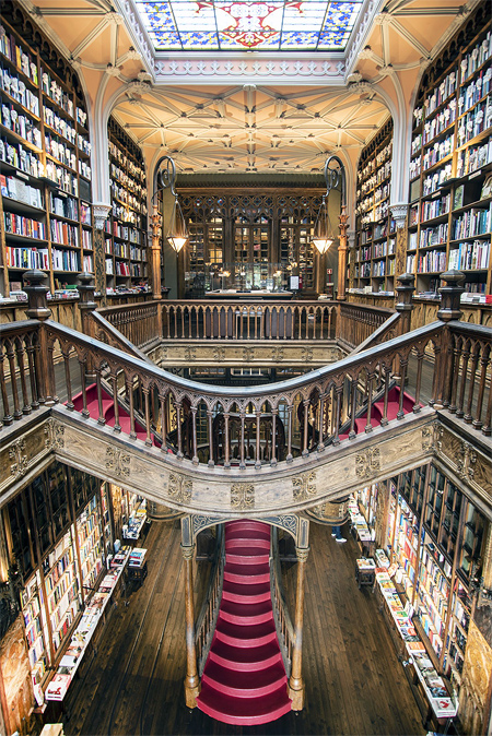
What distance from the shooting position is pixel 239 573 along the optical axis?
18.2 ft

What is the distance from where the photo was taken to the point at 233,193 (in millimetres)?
12906

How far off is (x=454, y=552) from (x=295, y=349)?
4.27m

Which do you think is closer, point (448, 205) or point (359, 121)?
point (448, 205)

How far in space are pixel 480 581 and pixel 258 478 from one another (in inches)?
74.6

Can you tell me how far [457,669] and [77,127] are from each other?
322 inches

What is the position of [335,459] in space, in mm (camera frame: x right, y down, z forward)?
(698, 715, 3250)

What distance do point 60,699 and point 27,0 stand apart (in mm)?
7458

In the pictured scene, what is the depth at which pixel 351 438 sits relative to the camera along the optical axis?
3.21 m

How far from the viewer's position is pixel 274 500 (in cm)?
346

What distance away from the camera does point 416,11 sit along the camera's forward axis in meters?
5.20

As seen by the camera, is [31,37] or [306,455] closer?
[306,455]

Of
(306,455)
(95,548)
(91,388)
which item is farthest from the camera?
(95,548)

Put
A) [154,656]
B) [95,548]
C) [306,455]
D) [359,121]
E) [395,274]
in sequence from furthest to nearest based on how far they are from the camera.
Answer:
[359,121]
[395,274]
[95,548]
[154,656]
[306,455]

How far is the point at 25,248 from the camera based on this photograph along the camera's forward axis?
4.85 m

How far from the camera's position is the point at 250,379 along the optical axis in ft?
35.1

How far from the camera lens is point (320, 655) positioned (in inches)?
188

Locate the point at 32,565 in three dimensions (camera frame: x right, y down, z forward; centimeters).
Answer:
(-200, 184, 387)

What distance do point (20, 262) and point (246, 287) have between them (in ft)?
30.0

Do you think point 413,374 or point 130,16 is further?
point 130,16

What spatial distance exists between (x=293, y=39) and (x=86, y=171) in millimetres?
4057

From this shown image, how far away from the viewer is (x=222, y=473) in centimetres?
344

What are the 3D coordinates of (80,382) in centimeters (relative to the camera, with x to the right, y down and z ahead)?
(-167, 15, 418)
